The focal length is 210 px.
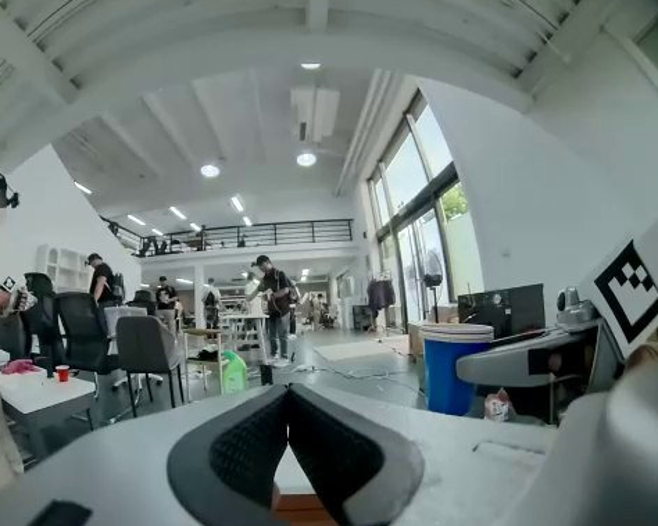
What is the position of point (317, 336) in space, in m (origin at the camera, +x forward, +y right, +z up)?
(5.062, -0.265, -1.853)

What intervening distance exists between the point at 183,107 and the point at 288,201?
4.21m

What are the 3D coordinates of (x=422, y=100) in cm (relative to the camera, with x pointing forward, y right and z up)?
(329.2, 183.2, 298.2)

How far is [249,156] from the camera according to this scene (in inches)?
242.07

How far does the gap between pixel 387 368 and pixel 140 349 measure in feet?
8.50

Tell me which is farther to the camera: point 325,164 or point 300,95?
point 325,164

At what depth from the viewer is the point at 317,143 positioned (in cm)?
549.5

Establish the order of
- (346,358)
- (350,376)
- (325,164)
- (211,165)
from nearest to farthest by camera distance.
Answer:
(350,376) → (346,358) → (211,165) → (325,164)

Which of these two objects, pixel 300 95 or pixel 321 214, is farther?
pixel 321 214

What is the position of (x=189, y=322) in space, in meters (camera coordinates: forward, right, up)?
(5.617, -4.461, -1.937)

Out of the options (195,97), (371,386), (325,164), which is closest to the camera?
(371,386)

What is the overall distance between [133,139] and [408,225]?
25.773 feet

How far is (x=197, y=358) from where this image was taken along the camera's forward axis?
4.720 feet

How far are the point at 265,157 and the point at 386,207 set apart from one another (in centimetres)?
414.4

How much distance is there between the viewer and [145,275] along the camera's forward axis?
16.901 ft

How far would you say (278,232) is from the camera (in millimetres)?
6607

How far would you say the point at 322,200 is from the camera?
6.93m

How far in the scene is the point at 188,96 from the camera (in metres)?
3.68

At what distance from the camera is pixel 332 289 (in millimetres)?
6756

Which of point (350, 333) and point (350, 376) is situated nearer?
point (350, 376)

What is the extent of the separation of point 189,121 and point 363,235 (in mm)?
5956

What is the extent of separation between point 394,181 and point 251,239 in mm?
4541

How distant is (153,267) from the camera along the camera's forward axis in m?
5.24
